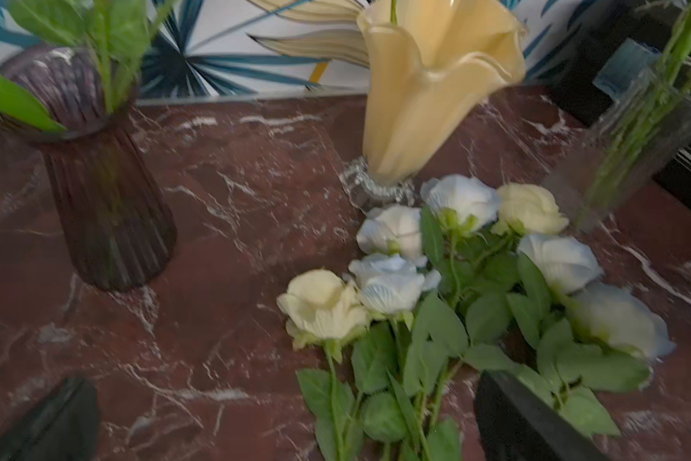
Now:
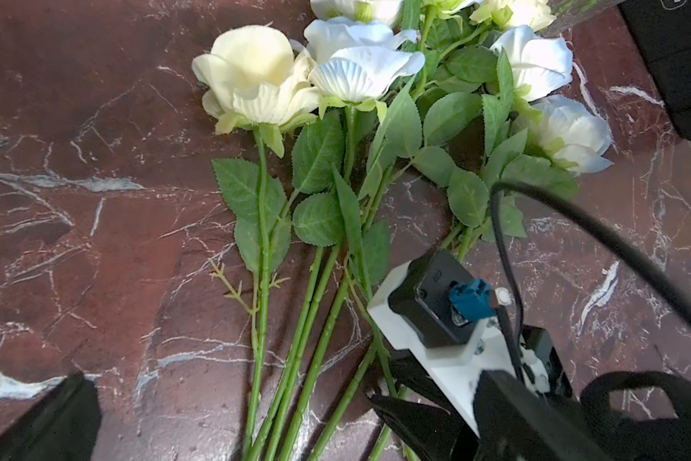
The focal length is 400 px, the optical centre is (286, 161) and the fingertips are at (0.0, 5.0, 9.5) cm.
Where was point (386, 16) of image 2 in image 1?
[412, 246]
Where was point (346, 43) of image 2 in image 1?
[373, 274]
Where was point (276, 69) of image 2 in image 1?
[331, 298]
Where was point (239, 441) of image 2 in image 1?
out of view
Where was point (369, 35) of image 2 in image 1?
[389, 266]
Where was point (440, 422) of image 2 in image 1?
out of view
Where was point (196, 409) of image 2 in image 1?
out of view
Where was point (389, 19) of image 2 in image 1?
[415, 248]
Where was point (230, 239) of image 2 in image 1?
[312, 438]
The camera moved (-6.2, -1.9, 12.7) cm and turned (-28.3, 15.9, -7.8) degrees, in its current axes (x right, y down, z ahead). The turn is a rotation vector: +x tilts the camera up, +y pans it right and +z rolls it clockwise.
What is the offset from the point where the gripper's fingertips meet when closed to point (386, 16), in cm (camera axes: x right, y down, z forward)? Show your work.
Match in image 1: (412, 246)
Lens distortion: small
Corrected for the turn = (412, 246) rotated by (28.3, -15.9, 7.8) degrees = (297, 53)
Disparity in x = 297 − 386 = -89 px
Pixels from centre = 297 − 286 = 11 px
Depth = (focal length × move right − pixels from centre × move ahead) ÷ disparity = (400 × (-6.2) − 11 × 12.7) ÷ (-89) = (-2480 − 139.7) ÷ (-89) = -2619.7 ÷ (-89) = 29.4 cm
Right of the camera ≈ 7.4 cm
Down from the camera ≈ -10.0 cm
Offset = (right, down, depth) − fingertips = (7.4, -10.0, 29.4) − (0.0, 5.0, 9.5) = (7.4, -15.0, 19.9) cm
Between the fingers? no
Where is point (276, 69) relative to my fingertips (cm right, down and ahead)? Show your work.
Match in image 1: (331, 298)
Lens distortion: small
Corrected for the turn = (331, 298) rotated by (28.3, -15.9, 7.8) degrees = (213, 92)
Disparity in x = 213 − 276 = -63 px
Pixels from centre = 213 − 286 = -73 px
Depth = (focal length × move right − pixels from centre × move ahead) ÷ disparity = (400 × (-6.2) − (-73) × 12.7) ÷ (-63) = (-2480 − (-927.1)) ÷ (-63) = -1552.9 ÷ (-63) = 24.6 cm
Right of the camera ≈ -0.6 cm
Down from the camera ≈ -5.3 cm
Offset = (right, down, depth) − fingertips = (-0.6, -5.3, 24.6) − (0.0, 5.0, 9.5) = (-0.6, -10.3, 15.1) cm
Between the fingers? no
